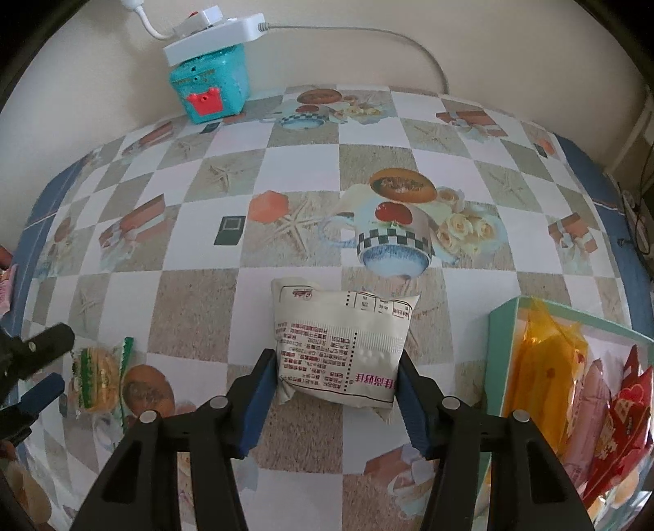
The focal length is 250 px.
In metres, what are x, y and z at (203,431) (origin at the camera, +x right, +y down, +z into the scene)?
(-0.038, 0.043, 0.059)

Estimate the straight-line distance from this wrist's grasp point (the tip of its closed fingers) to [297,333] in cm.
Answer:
3.2

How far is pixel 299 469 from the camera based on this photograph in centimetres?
11.1

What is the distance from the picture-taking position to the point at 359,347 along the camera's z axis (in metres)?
0.104

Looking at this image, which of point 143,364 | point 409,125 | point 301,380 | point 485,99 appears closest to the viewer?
point 301,380

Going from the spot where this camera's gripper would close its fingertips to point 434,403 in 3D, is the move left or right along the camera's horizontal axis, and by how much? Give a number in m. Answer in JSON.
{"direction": "right", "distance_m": 0.034}

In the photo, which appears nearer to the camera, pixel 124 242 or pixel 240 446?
pixel 240 446

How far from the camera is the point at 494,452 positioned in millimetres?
57

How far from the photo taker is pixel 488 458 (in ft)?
0.276

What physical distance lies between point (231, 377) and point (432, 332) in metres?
0.120

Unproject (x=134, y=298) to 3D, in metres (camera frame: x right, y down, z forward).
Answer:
(-0.151, 0.009, 0.150)

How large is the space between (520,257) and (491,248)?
0.031m

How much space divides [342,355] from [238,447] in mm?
57

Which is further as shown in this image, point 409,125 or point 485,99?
point 485,99

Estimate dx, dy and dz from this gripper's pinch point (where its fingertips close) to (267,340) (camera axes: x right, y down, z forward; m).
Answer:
(-0.038, -0.006, 0.010)

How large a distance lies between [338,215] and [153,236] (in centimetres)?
15.5

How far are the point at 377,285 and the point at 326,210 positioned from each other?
0.214ft

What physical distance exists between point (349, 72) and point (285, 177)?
21.4 centimetres

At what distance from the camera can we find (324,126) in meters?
0.214

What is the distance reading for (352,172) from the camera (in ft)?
0.610

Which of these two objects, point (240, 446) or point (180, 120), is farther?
point (180, 120)

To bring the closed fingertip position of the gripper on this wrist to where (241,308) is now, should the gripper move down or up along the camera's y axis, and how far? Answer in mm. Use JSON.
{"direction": "up", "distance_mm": 24}

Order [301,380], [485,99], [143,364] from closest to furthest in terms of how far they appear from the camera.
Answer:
[301,380], [143,364], [485,99]

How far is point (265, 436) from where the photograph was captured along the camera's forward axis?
0.119 m

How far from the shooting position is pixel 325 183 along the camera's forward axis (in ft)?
0.597

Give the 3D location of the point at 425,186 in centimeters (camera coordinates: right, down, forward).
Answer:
(7.6, -8.2, 18.1)

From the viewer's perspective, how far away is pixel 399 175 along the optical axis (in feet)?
0.609
